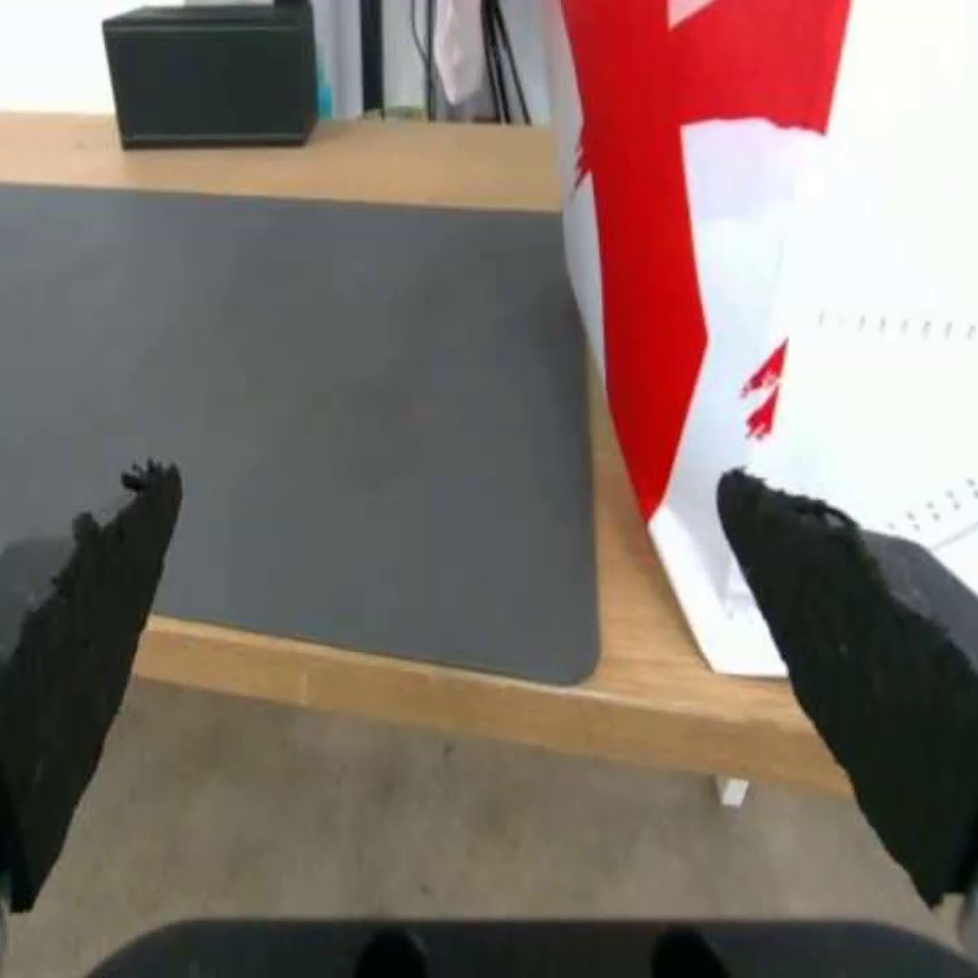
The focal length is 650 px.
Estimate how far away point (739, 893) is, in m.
0.972
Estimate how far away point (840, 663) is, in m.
0.097
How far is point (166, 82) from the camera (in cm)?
68.9
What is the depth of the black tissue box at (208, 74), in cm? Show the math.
Actual size ~ 21.8 cm
Edges: (110, 76), (315, 72)
Size in the image = sqrt((315 - 110)**2 + (76 - 72)**2) = 205 px
Distance from the camera = focal length * actual size / size in the image = 650 * 21.8 / 205 = 69.1 cm
